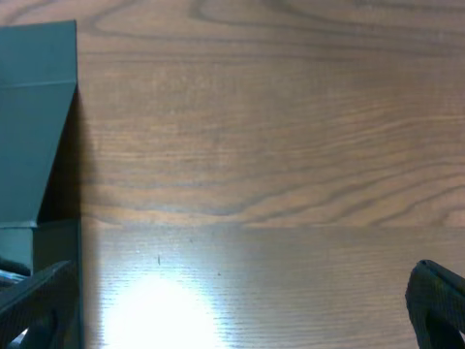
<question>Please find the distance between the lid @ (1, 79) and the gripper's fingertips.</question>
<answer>Distance is 17.1 inches.</answer>
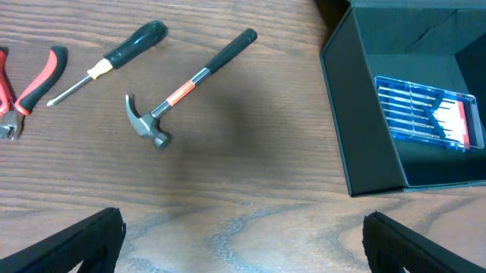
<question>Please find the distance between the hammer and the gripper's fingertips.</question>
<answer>Distance is 7.3 inches.</answer>
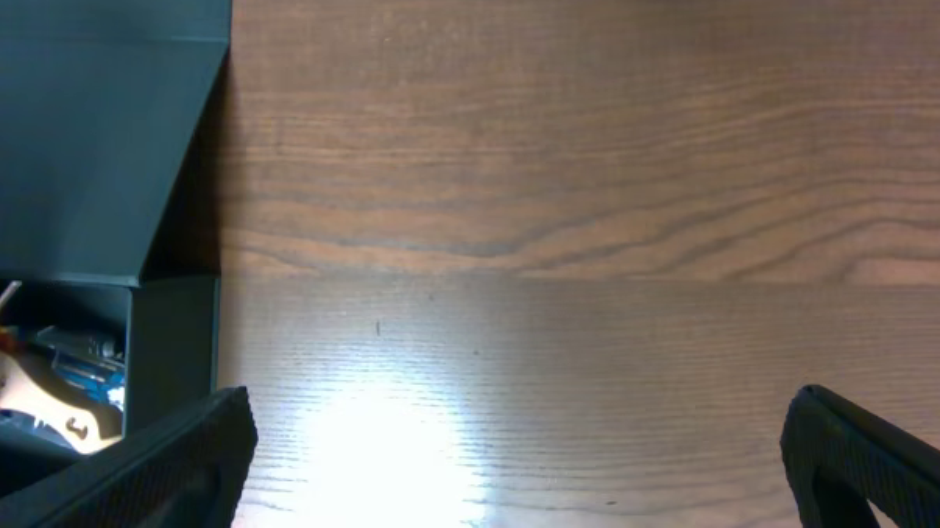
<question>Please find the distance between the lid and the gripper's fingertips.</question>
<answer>Distance is 16.8 inches.</answer>
